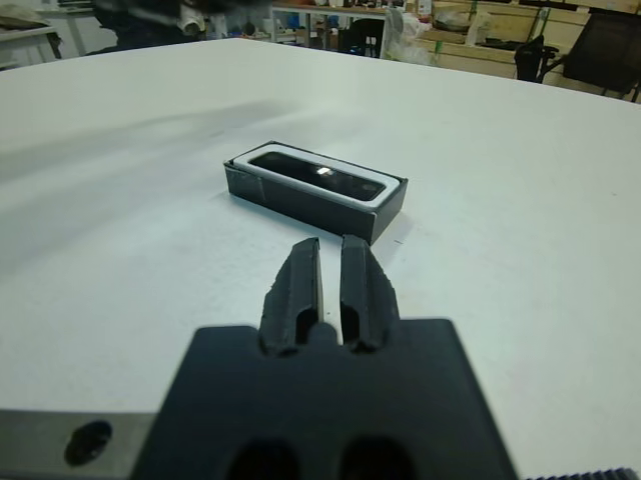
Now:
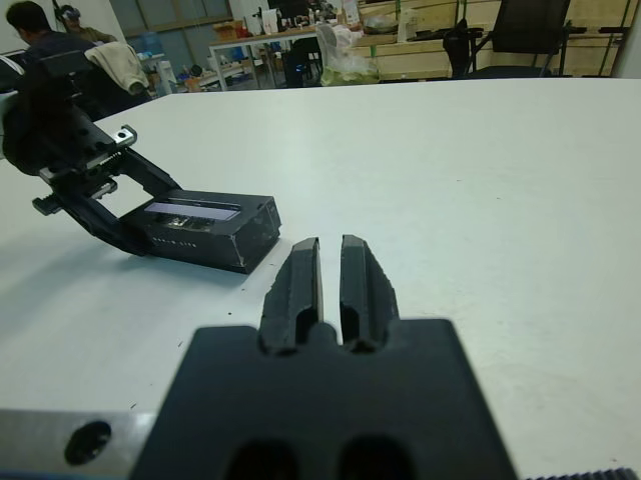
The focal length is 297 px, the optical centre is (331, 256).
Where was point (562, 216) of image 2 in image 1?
out of view
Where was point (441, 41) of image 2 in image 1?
[512, 53]
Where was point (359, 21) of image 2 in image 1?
[430, 13]
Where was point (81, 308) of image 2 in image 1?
[152, 241]
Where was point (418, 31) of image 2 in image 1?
[488, 37]
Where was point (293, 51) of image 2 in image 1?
[351, 31]
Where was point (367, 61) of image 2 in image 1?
[429, 56]
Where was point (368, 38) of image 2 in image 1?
[435, 32]
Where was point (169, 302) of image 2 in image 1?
[273, 259]
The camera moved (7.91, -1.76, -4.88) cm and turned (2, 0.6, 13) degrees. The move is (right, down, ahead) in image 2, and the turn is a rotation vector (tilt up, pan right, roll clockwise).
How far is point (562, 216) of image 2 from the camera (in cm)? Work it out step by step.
Match in image 1: out of view, so can't triangulate
Depth ≈ 21.5 cm
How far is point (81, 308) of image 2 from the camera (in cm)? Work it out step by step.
Match in image 1: (152, 241)
Lens distortion: small
With the camera's turn undone = (152, 241) rotated by (-2, -0.6, -13) degrees = (150, 293)
Disparity in x = 150 - 81 = 69 px
Pixels from centre = 150 - 331 = -181 px
Depth = (focal length · move right - pixels from centre · move ahead) / disparity = (297 · 7.91 - (-181) · (-4.88)) / 69 = (2349.27 - 883.28) / 69 = 1465.99 / 69 = 21.2 cm
